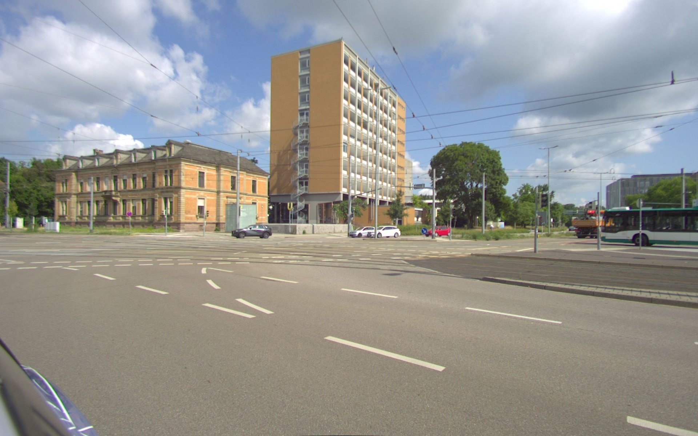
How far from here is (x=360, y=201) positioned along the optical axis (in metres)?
73.4

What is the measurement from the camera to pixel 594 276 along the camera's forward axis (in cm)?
1144

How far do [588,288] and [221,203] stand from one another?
189ft

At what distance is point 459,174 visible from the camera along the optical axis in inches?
3040

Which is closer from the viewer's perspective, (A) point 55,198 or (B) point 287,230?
(B) point 287,230

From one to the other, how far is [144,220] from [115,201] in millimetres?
8821

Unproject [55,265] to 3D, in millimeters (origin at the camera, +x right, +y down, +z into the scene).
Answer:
(-10002, 1653, 12581)

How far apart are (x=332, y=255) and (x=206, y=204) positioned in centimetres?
4530

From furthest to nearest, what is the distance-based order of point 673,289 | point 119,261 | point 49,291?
point 119,261 > point 673,289 > point 49,291

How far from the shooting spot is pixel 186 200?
54.7m

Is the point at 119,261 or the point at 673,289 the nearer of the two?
the point at 673,289

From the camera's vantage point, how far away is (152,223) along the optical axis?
57721mm

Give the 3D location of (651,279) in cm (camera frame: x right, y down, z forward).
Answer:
(935, 185, 1101)

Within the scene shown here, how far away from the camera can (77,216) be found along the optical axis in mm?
67870

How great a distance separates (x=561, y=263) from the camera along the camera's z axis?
15.3m

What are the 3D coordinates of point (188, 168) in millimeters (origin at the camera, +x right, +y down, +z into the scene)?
(-23595, -7186, 55118)

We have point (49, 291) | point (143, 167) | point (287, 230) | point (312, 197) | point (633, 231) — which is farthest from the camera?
point (312, 197)

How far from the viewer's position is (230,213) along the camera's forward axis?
174 ft

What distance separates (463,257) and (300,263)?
8.32 metres

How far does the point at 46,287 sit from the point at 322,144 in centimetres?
6881

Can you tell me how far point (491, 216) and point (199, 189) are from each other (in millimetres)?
50872

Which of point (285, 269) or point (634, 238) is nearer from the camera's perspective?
point (285, 269)

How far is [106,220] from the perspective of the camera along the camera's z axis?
209 feet
